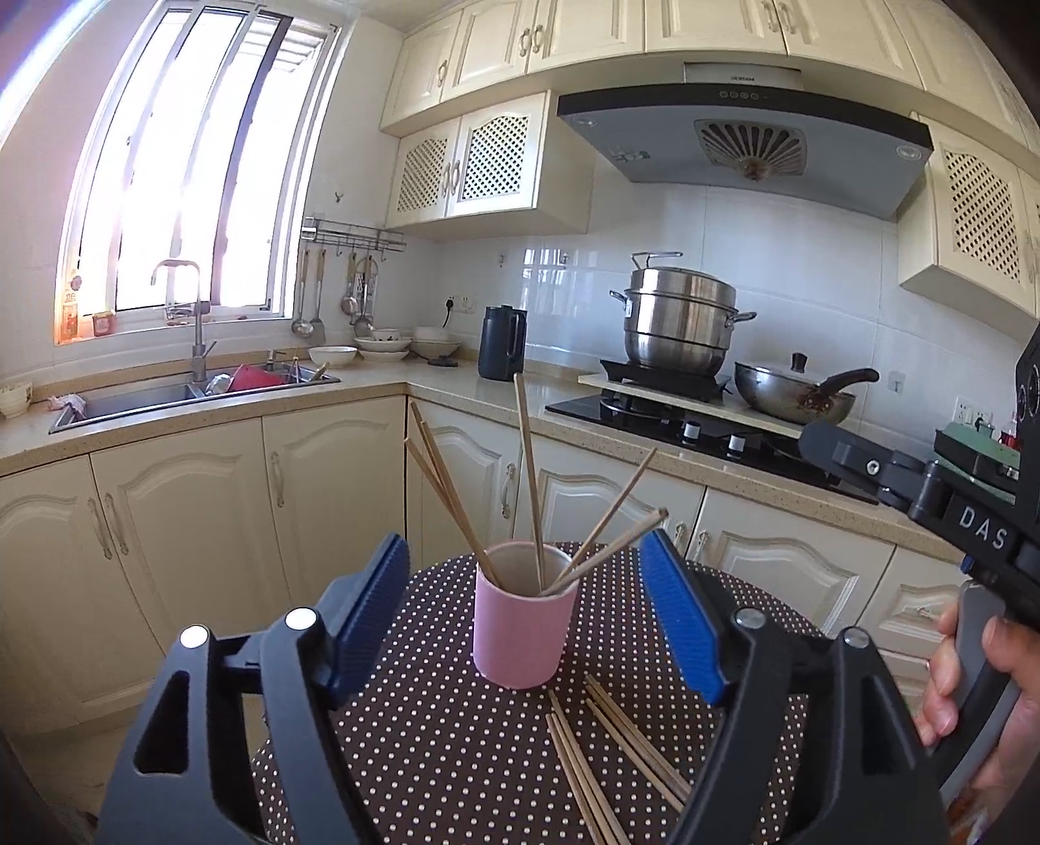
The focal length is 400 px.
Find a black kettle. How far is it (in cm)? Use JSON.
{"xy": [504, 335], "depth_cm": 117.8}
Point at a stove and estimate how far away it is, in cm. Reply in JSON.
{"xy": [738, 441], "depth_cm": 70.0}
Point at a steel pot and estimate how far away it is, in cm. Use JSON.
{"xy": [785, 394], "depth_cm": 68.1}
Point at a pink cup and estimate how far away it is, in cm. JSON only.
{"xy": [518, 629], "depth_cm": 27.5}
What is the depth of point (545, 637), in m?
0.282
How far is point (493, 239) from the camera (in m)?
1.516
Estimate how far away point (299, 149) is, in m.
1.047
